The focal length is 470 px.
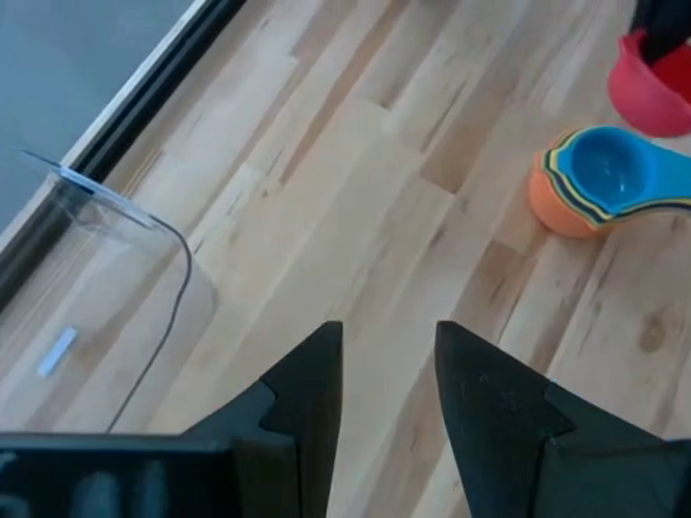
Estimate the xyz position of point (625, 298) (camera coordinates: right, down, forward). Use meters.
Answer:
(0.236, 0.033, 0.385)

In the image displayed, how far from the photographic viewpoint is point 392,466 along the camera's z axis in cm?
35.0

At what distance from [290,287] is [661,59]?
0.953 feet

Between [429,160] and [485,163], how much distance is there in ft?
0.167

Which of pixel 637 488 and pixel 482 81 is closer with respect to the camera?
pixel 637 488

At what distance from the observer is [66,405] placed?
362mm

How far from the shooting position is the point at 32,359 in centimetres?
37.1

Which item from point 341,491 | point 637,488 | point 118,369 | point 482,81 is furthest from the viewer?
point 482,81

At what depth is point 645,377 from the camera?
36.8 centimetres

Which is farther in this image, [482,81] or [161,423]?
[482,81]

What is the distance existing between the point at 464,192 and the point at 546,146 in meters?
0.092

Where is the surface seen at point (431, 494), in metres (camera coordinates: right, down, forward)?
(0.064, 0.177, 0.345)

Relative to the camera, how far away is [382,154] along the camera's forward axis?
1.384 feet

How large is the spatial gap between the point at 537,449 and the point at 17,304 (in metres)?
0.437

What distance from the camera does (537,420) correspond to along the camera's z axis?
2.46 inches

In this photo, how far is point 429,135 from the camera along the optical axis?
1.402 feet

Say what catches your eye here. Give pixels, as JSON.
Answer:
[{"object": "clear basket", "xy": [120, 288]}]

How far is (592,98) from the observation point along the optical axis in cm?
43.9
